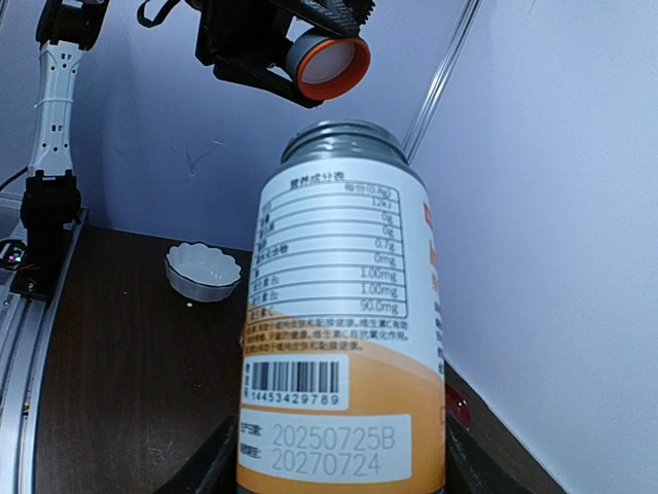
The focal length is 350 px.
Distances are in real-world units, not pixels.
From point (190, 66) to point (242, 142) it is 20.0 cm.
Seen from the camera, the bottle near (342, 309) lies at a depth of 6.8 cm.
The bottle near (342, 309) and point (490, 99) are 83.7 cm apart.
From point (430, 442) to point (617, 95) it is 74.3 cm.
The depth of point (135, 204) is 65.9 cm.
